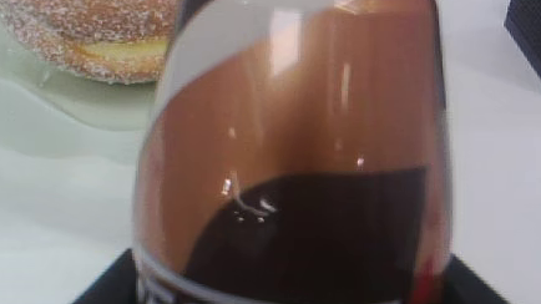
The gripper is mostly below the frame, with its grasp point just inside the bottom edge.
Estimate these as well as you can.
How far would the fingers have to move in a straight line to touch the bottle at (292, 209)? 4.5 centimetres
